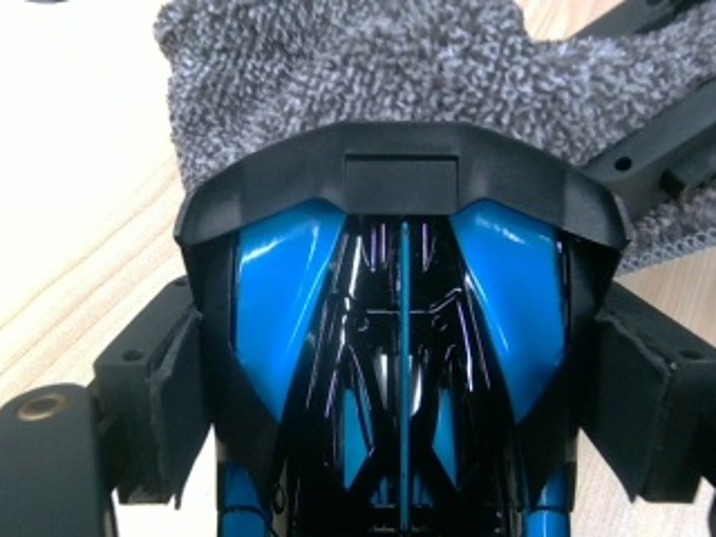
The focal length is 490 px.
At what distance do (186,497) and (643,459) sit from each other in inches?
5.74

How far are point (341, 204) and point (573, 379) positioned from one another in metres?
0.044

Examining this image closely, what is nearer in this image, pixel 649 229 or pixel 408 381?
pixel 408 381

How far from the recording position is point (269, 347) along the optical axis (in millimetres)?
73

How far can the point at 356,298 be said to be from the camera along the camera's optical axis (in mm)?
72

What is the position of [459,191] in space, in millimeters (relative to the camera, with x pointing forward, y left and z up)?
(72, -15, 11)

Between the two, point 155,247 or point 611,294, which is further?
point 155,247

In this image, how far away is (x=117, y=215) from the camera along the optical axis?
0.204 meters

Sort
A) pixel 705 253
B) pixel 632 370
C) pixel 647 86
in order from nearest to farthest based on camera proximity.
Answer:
pixel 632 370, pixel 647 86, pixel 705 253

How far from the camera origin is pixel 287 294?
0.237ft

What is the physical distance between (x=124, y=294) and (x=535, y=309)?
167mm

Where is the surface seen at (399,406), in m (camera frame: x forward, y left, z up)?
(0.072, -0.006, -0.020)

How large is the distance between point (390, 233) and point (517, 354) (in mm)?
26

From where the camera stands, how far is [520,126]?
0.099 metres

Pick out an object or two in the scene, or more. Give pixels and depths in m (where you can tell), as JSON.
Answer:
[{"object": "car", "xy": [401, 325], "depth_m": 0.072}, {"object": "cloth", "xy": [370, 68]}]

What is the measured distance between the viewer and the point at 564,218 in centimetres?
7.2

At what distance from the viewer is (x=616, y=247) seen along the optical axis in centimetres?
7.2

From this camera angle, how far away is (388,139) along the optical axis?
0.070 metres
